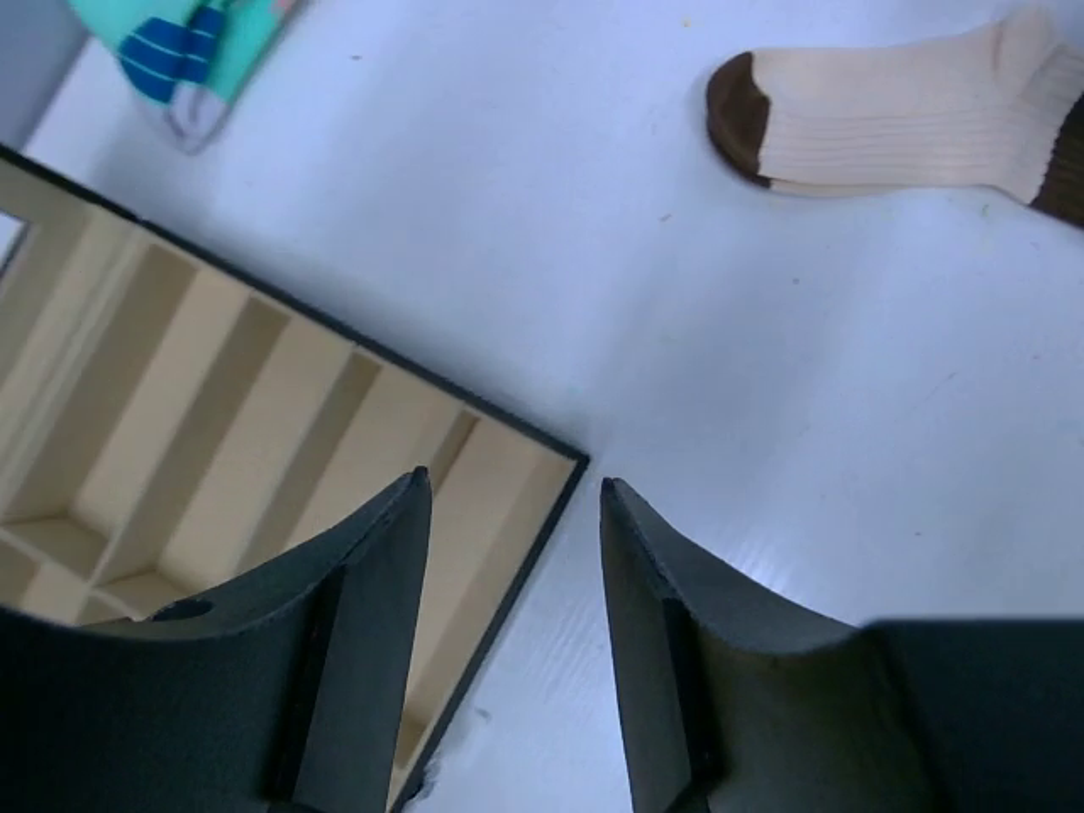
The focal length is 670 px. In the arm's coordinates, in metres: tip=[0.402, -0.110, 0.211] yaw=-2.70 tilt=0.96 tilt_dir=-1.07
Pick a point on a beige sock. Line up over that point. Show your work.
Beige sock: pixel (973, 109)
Going straight down, the gripper lands at: (560, 475)
Error right in the picture ≈ 0.214 m
Error up in the picture ≈ 0.192 m
Picture right, in the arm's axes = (cos(yaw), sin(yaw)) = (cos(-2.70), sin(-2.70)) = (-0.904, -0.427)
Picture up, in the arm's axes = (-sin(yaw), cos(yaw)) = (0.427, -0.904)
Move = error right × picture right + error up × picture up = 0.214 × (-0.904, -0.427) + 0.192 × (0.427, -0.904) = (-0.111, -0.265) m
Goal = tip + move = (0.402, -0.110) + (-0.111, -0.265) = (0.291, -0.375) m
Length of the move = √((-0.111)² + (-0.265)²) = 0.287 m
Lined up before moving (within 0.02 m)? 0.287 ≥ 0.02, so no
